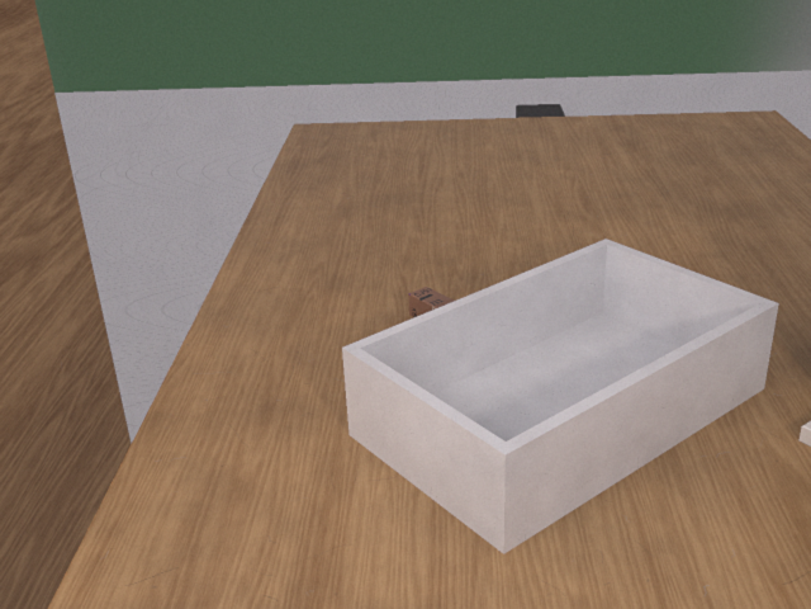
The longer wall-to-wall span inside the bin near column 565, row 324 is 21.9 centimetres.
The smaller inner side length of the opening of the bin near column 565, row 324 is 12.3 centimetres.
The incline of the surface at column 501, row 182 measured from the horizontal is 0 deg.
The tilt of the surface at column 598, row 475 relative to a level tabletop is 90 deg.
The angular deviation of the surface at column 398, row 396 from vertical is 0 deg.
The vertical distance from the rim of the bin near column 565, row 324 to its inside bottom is 5.5 centimetres.
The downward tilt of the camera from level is 27 deg.
